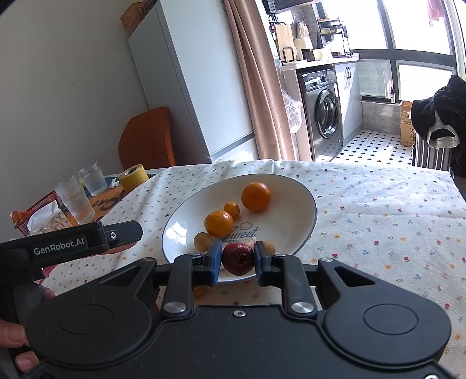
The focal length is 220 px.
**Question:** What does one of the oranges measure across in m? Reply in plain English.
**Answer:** Around 0.045m across.

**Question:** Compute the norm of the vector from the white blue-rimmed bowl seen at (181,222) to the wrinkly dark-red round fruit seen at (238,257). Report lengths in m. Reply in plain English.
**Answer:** 0.217m

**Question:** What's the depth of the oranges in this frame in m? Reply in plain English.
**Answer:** Depth: 0.313m.

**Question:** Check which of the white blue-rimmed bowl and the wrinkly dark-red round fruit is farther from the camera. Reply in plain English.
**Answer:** the white blue-rimmed bowl

